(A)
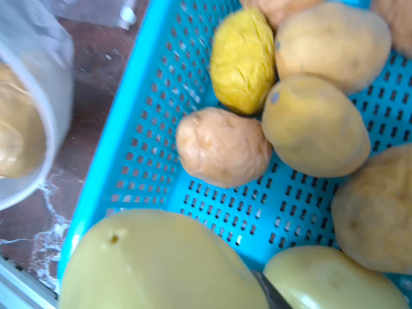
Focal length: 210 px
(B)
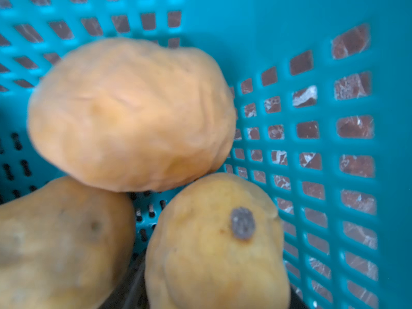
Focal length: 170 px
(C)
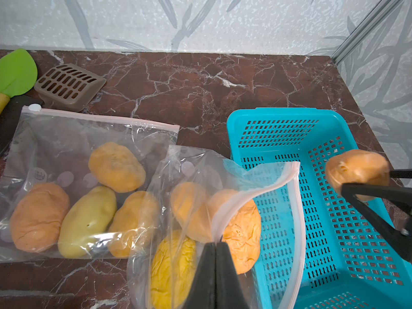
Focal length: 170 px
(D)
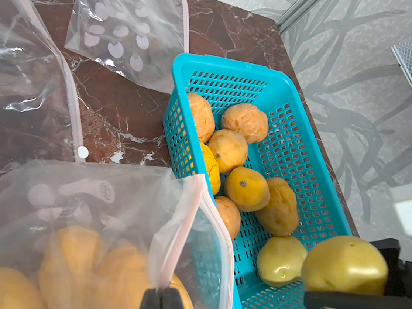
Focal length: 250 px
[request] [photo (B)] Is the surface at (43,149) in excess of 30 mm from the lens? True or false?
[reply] True.
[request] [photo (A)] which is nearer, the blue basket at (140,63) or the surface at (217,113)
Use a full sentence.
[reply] From the camera's viewpoint, the closer of the blue basket at (140,63) and the surface at (217,113) is the blue basket at (140,63).
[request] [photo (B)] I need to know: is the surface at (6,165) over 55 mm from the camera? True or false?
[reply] True.
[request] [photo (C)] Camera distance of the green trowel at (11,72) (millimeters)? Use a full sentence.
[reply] Relative to the camera, the green trowel at (11,72) sits at a depth of 353 mm.
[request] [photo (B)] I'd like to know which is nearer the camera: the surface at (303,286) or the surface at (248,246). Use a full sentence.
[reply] When the surface at (303,286) and the surface at (248,246) are compared by distance to the camera, the closer is the surface at (248,246).
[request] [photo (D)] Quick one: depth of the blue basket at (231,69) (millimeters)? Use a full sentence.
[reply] The blue basket at (231,69) lies at roughly 392 mm from the camera.
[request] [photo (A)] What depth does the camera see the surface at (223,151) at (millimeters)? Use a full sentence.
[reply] Relative to the camera, the surface at (223,151) sits at a depth of 177 mm.
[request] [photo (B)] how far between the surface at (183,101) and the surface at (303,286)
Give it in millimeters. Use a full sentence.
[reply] The distance separating the surface at (183,101) and the surface at (303,286) is roughly 96 mm.
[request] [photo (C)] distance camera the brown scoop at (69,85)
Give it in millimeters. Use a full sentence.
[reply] Relative to the camera, the brown scoop at (69,85) sits at a depth of 356 mm.
